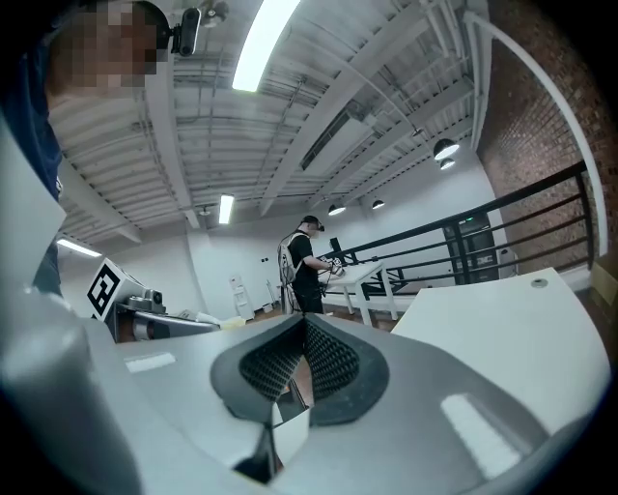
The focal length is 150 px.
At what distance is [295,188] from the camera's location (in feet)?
12.231

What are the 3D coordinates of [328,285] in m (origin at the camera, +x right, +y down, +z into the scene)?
(0.215, 0.449, 1.475)

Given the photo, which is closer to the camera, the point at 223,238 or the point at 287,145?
the point at 287,145

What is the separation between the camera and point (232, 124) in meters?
1.395

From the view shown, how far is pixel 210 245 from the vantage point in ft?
10.670

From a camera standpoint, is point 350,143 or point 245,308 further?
point 245,308

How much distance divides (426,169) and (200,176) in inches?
240.04

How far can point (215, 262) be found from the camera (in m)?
3.246

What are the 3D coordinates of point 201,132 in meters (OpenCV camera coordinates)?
(-1.305, -1.340, 1.293)

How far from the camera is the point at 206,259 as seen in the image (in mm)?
3107

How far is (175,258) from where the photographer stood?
9.285 feet

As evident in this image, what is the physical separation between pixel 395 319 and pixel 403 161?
4.200 meters

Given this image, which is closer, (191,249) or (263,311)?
(191,249)

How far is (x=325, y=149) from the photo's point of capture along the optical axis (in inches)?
83.26

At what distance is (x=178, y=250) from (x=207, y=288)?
1.203 metres

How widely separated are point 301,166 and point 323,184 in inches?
59.59

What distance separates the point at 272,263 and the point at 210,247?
171.2 cm

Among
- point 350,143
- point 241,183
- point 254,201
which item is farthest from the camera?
point 254,201

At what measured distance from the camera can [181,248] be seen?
294.9 centimetres

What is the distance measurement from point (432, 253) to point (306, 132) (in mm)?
4820

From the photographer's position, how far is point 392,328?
130.9cm

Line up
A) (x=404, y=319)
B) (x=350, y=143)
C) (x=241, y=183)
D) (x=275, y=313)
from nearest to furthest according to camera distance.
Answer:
(x=404, y=319) < (x=350, y=143) < (x=241, y=183) < (x=275, y=313)

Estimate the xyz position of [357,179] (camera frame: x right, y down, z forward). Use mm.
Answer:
(1585, -2018, 4322)
